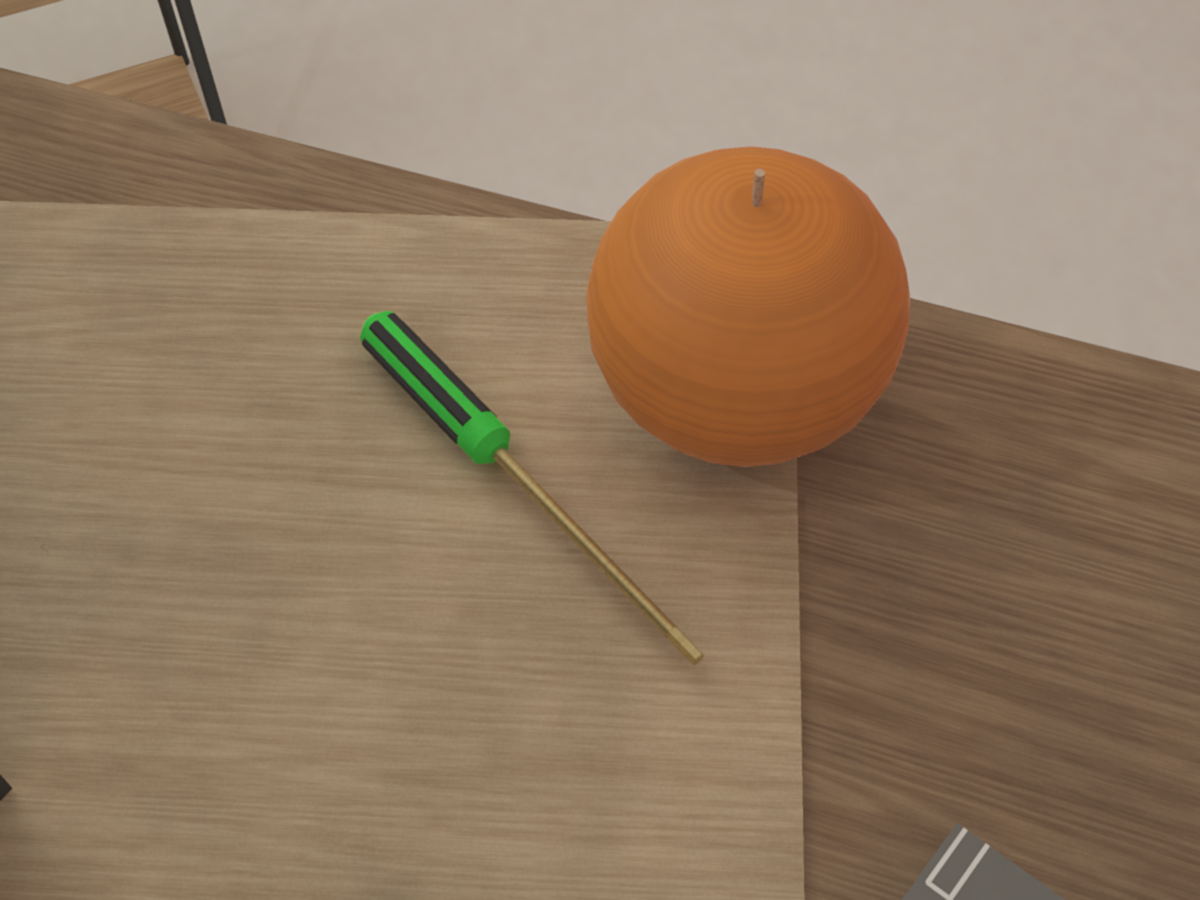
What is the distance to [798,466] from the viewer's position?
0.414 metres

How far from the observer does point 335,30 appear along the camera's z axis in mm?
1776

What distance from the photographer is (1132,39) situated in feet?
5.722

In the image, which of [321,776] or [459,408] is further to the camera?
[459,408]

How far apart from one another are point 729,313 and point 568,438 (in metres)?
0.081

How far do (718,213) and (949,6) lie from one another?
1.546 meters

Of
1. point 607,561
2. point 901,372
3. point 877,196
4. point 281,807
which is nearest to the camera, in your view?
point 281,807

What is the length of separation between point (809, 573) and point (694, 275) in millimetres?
89

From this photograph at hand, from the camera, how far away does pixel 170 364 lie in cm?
43.5

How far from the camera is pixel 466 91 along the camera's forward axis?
1712mm

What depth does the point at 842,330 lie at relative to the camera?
358 mm

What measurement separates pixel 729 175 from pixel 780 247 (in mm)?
26

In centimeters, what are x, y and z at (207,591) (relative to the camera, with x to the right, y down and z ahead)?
(-10.3, 3.7, 39.2)

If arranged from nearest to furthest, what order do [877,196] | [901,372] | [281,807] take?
1. [281,807]
2. [901,372]
3. [877,196]

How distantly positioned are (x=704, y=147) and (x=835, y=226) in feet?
4.344

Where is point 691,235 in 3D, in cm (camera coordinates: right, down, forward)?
(2.2, -5.1, 36.0)

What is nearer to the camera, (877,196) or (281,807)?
(281,807)

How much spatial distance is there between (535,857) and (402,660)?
0.203 feet

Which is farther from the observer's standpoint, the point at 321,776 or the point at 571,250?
the point at 571,250

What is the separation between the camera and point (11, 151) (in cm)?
48.9

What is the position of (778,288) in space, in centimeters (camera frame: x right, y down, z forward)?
(4.2, -3.8, 35.3)

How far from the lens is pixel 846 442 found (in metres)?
0.418

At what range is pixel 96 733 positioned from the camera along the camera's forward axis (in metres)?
0.370
